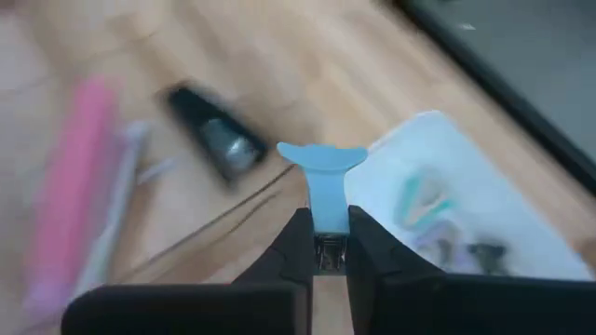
If I drew a straight line from the white tray at (466, 201) to the light blue stapler remover at (324, 181), how long would it be, in m?
approximately 0.246 m
Is the white tray at (466, 201) more distant from the camera than 0.59 m? Answer yes or no.
no
Estimate how far from the lens the light blue stapler remover at (324, 181) is. In m, please.
approximately 0.116 m
Checking: how far is the spot at pixel (196, 316) from the spot at pixel (319, 89), in m?
approximately 0.346 m
Which is closer to the camera if you compare the spot at pixel (446, 258) and the spot at pixel (319, 89)?
the spot at pixel (446, 258)
